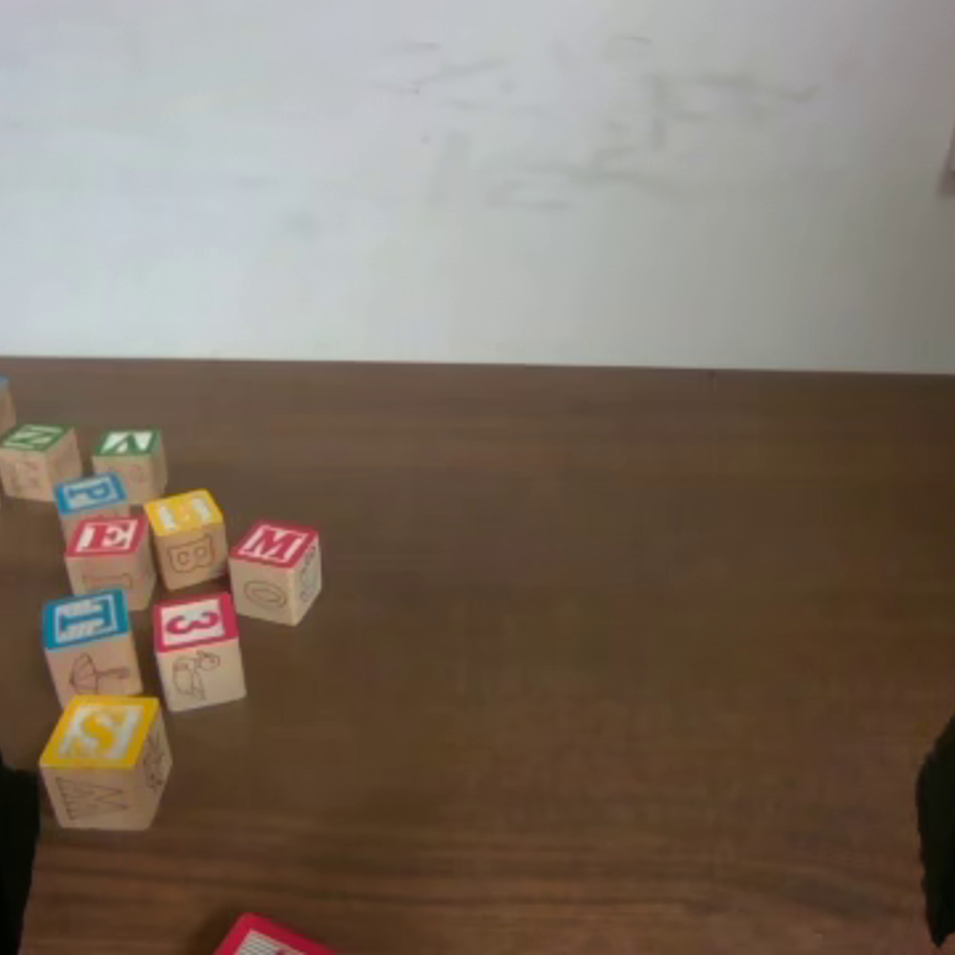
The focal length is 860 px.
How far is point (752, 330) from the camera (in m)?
0.624
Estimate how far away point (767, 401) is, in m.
0.587
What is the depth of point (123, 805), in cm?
27.7
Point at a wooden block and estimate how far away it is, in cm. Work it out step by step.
Position in the image: (107, 760)
Edge pixels: (106, 696), (106, 828)
Span in the image = 828 − 696 = 132 px
True span ≈ 4.3 cm
Depth = focal length × true span ÷ span in the image = 860 × 4.3 ÷ 132 = 28.0 cm
